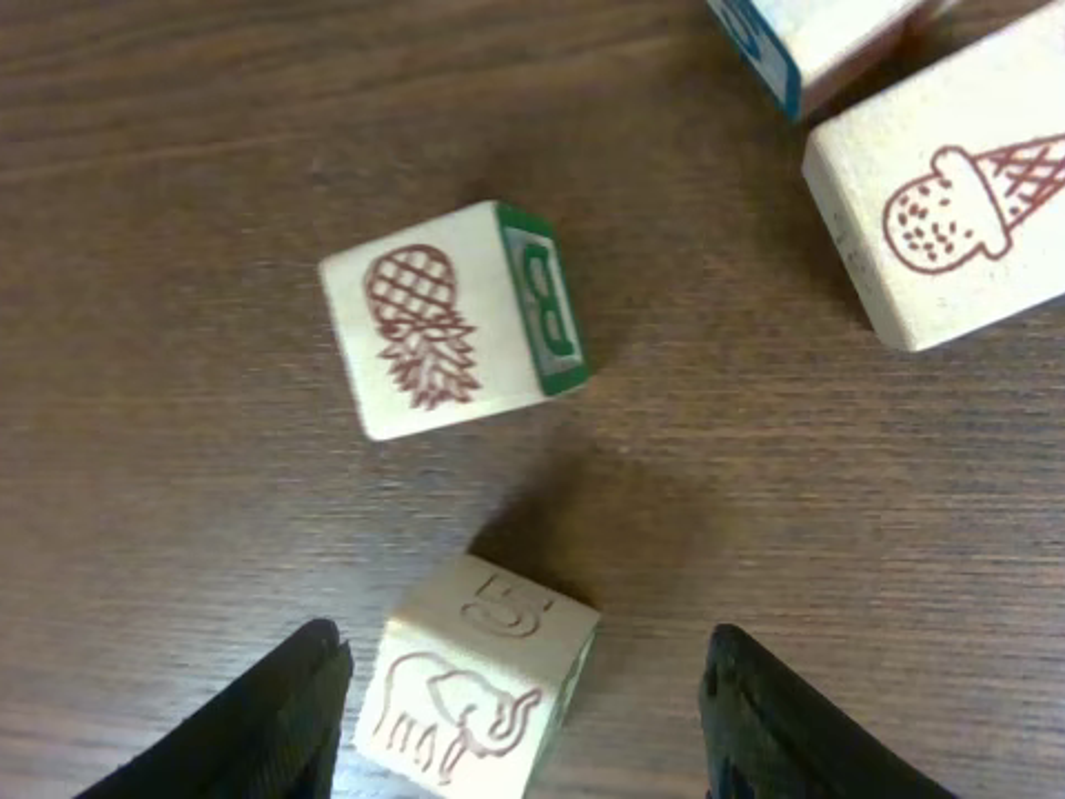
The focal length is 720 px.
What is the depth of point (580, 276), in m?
0.131
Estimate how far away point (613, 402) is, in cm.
13.2
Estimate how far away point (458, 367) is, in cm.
10.8
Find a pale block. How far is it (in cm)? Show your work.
Location: (986, 180)
Opposite edges: (933, 66), (1043, 301)
Size in pixels = sqrt((1043 - 933)^2 + (301 - 66)^2) = 259 px
Actual size: about 3.0 cm
Depth = focal length * actual size / size in pixels = 720 * 3.0 / 259 = 8.3 cm
